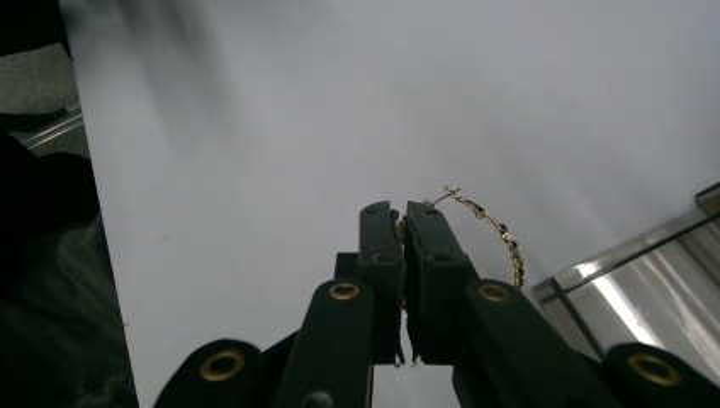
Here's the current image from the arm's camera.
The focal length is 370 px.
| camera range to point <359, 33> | 234 mm |
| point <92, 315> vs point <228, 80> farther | Point <92, 315> |
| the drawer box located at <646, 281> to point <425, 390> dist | 105 mm |
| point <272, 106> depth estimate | 223 mm |
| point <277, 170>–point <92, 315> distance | 222 mm |
